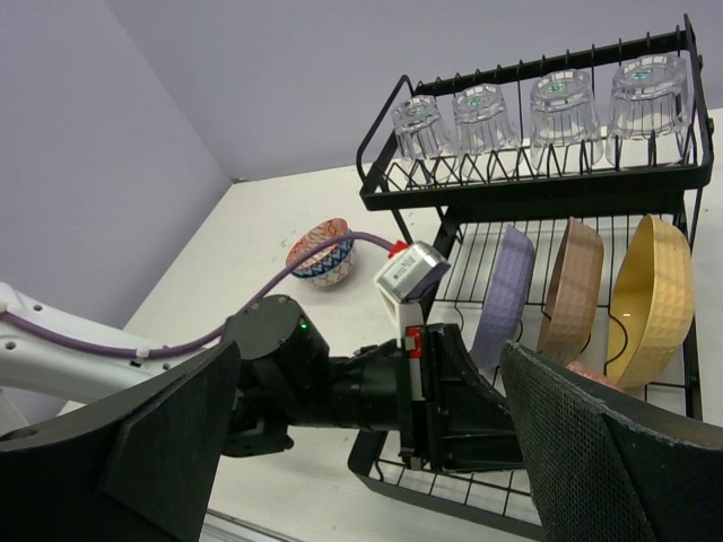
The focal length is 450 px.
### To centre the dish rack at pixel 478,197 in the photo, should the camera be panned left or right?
right

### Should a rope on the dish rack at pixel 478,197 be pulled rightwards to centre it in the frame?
no

